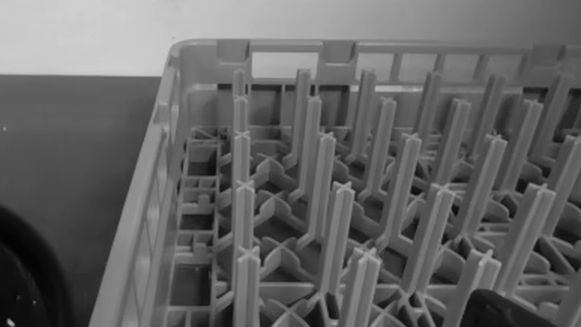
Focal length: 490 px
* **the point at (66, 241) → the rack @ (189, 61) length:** 184 millimetres
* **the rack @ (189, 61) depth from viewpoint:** 422 millimetres
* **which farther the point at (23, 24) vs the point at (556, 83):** the point at (23, 24)
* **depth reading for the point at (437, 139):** 488 millimetres
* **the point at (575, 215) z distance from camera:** 396 millimetres
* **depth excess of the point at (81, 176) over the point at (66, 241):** 69 millimetres
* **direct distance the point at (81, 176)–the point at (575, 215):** 396 millimetres
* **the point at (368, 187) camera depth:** 414 millimetres
